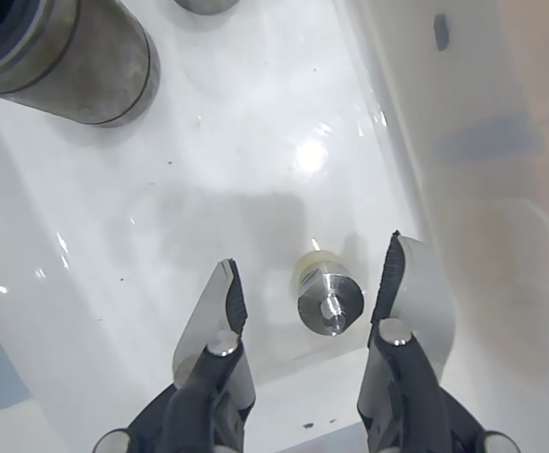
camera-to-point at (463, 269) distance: 5.1 in
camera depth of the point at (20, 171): 6.4 in
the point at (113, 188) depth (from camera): 6.4 in
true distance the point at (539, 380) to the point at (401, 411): 3.0 in
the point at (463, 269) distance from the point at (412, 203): 1.6 in
